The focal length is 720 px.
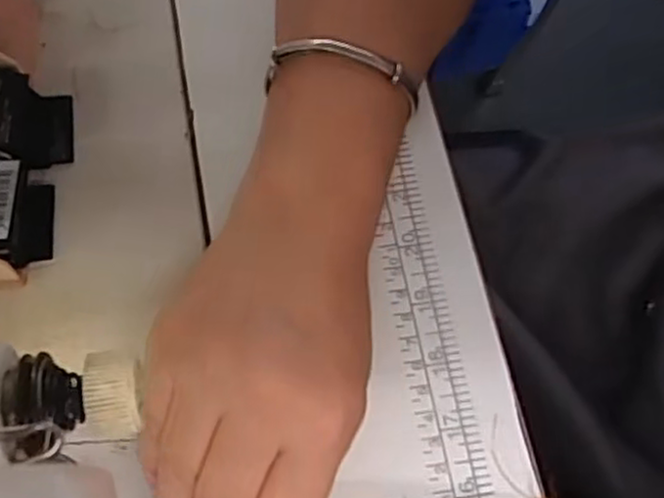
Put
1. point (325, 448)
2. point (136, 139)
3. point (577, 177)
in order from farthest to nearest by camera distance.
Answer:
point (577, 177) > point (136, 139) > point (325, 448)

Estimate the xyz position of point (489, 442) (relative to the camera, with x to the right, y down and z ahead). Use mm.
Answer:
(60, 75, 295)

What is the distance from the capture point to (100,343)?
291 millimetres

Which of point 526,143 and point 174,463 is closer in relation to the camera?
point 174,463

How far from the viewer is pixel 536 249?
503 millimetres

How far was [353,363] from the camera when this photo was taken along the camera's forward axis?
234mm

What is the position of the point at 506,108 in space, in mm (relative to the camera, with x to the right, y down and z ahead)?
(270, -226, 1174)

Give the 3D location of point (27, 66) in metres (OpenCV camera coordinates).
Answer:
(-0.146, -0.088, 0.324)

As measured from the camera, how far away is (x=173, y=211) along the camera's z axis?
311 millimetres

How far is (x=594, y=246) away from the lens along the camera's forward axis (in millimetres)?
502

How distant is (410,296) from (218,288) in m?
0.097

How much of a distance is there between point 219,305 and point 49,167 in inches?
5.11

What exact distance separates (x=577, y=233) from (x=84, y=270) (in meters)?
0.336

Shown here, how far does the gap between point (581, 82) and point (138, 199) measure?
0.975 metres

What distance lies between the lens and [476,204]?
0.505 meters

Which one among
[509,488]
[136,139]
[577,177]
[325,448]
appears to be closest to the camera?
[325,448]

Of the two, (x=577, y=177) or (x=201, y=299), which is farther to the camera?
(x=577, y=177)

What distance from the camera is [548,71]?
44.64 inches

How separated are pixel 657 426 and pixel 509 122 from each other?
0.834 meters

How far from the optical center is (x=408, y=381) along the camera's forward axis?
29.9cm

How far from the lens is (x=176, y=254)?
0.307 m

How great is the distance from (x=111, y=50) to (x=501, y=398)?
23.3cm
